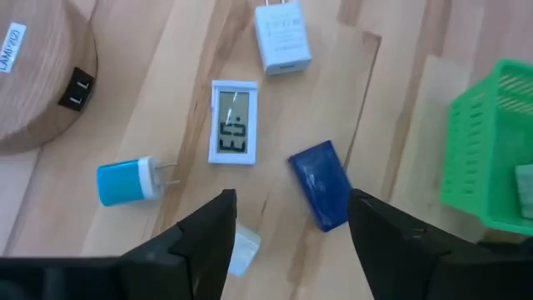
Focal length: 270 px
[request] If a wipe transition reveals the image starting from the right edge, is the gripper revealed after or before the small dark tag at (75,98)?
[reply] Before
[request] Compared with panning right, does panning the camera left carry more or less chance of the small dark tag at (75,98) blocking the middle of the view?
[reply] More
